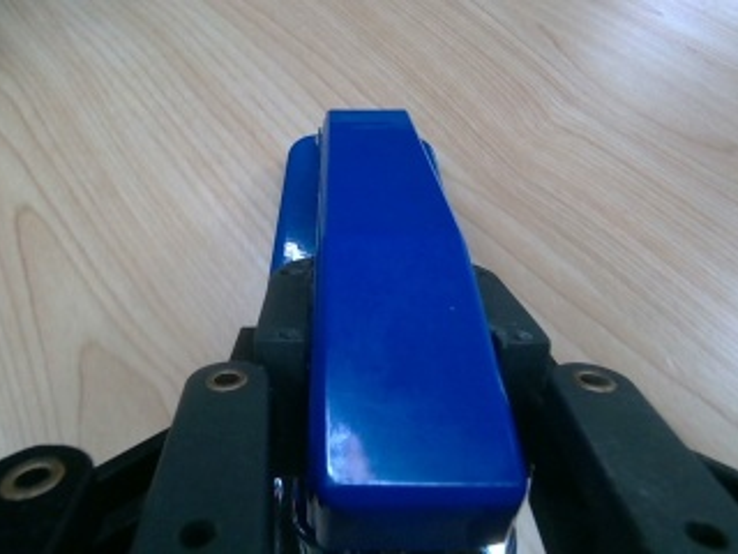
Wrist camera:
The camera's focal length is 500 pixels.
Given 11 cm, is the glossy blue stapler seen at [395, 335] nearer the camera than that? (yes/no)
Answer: yes
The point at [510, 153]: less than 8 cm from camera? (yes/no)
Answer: no
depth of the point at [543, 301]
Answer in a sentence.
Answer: The depth is 15.0 cm.
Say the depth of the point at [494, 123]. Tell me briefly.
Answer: About 19.3 cm.
